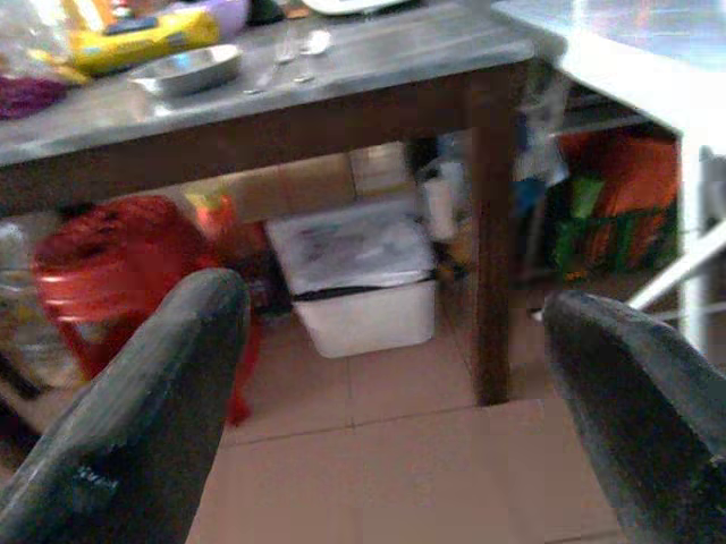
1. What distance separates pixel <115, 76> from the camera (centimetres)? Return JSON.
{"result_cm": 81.3}
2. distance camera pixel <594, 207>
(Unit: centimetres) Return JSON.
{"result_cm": 114.8}
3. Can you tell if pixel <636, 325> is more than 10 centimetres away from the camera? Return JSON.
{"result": false}
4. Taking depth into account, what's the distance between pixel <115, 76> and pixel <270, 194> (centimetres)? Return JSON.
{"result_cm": 36.4}
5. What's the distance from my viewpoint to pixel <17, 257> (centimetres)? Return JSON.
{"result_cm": 104.8}
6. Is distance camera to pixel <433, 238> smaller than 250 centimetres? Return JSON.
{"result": true}
